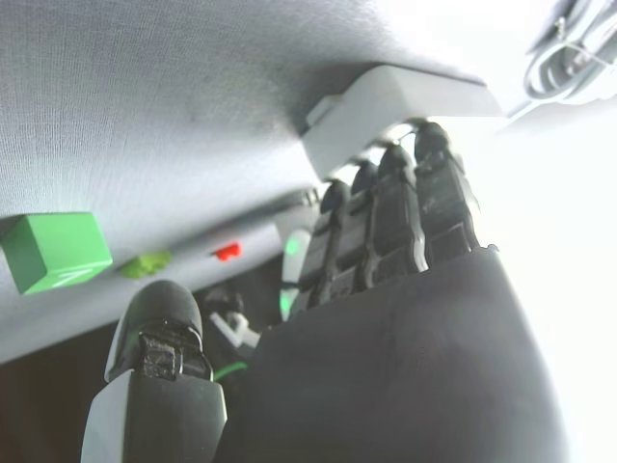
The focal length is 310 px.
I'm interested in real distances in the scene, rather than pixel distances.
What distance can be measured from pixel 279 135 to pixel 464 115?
107 millimetres

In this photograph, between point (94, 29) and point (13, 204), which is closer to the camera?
point (94, 29)

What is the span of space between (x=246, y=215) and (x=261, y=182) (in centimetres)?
8.4

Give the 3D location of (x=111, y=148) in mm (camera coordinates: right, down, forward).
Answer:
(-87, -37, 126)

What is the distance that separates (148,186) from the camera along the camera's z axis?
171 mm

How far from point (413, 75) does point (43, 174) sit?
0.178 m

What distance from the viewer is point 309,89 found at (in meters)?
0.156

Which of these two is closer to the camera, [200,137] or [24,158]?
[24,158]

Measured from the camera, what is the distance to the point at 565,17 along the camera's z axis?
20.0 centimetres

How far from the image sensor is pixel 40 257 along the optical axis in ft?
0.449

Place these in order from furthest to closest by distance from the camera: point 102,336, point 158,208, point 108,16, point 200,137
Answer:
point 102,336, point 158,208, point 200,137, point 108,16

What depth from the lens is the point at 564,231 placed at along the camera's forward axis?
603 mm

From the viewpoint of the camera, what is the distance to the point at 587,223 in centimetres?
57.8

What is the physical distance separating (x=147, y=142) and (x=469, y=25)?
0.567ft

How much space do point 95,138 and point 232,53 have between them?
0.060m

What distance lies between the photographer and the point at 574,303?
61.9cm

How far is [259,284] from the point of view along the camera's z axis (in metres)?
0.920

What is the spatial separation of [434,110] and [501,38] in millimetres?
91

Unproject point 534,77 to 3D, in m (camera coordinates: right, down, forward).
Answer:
(0.173, -0.135, 0.257)

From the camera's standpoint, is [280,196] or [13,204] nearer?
[13,204]

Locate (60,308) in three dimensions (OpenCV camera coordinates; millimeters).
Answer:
(-285, 73, 329)

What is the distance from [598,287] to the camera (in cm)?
59.3

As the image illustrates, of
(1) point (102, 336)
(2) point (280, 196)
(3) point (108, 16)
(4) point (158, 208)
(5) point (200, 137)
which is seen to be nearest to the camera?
(3) point (108, 16)
